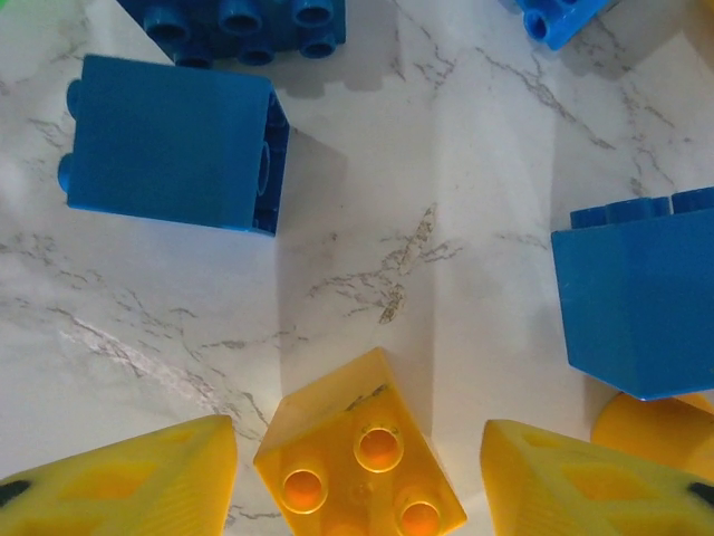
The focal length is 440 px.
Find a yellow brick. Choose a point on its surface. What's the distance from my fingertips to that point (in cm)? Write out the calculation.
Where the fingertips would meet: pixel (359, 441), depth ≈ 9.3 cm
Yellow brick: pixel (359, 475), depth ≈ 8.4 cm
Forward = object depth − fingertip depth = 8.4 − 9.3 = -0.9 cm
Right of the fingertips ≈ 0.0 cm
Down from the fingertips ≈ 0.3 cm
Distance = √(forward² + right² + down²) = √((-0.9)² + 0.0² + 0.3²) = 0.9 cm
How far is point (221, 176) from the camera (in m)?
0.089
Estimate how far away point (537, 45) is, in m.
0.121
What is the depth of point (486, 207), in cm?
12.2
